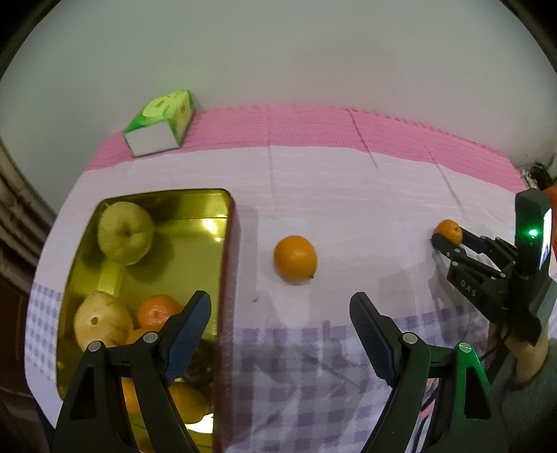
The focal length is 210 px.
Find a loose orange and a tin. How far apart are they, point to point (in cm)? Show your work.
Loose orange: pixel (295, 257), depth ≈ 17.2 cm
Tin: pixel (226, 265), depth ≈ 15.1 cm
Gap in the image plane ≈ 5.1 cm
Depth gap = 17.2 - 15.1 = 2.1 cm
Distance = √(gap in the image plane² + depth gap²) = √(5.1² + 2.1²) = 5.5 cm
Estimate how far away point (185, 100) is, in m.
0.305
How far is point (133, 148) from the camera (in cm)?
28.2
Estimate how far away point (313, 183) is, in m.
0.256
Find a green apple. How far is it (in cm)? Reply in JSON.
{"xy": [125, 232], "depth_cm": 16.6}
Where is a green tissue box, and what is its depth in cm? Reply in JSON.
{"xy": [161, 124], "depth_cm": 25.9}
